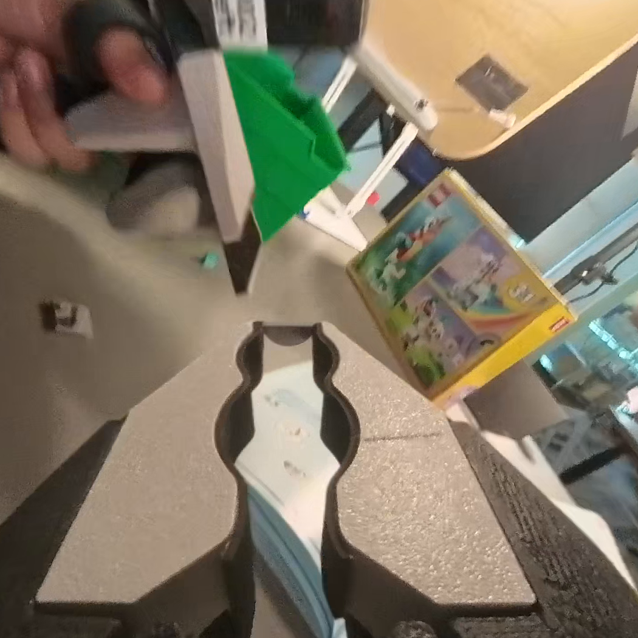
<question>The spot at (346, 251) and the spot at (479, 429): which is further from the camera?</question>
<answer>spot at (346, 251)</answer>
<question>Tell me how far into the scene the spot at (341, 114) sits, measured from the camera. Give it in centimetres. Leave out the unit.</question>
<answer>278.5</answer>
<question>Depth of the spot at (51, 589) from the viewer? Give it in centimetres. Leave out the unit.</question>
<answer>6.0</answer>
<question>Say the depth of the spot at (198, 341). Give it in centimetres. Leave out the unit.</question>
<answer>27.6</answer>
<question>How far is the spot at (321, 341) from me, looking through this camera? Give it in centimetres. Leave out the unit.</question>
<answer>12.4</answer>
